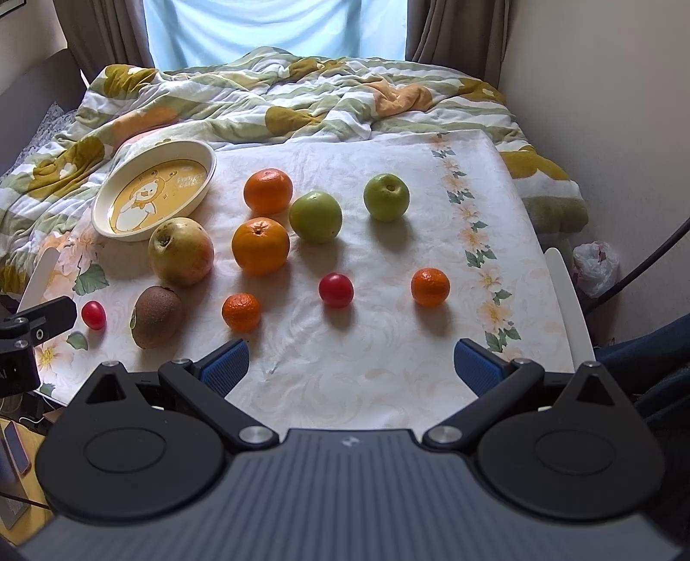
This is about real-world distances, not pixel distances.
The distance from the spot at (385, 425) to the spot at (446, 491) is 20.5 centimetres.
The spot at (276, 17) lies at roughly 112.9 centimetres from the camera.
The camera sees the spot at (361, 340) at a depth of 27.0 centimetres.
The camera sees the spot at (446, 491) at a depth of 4.1 centimetres.
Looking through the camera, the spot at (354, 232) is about 34.2 centimetres away.
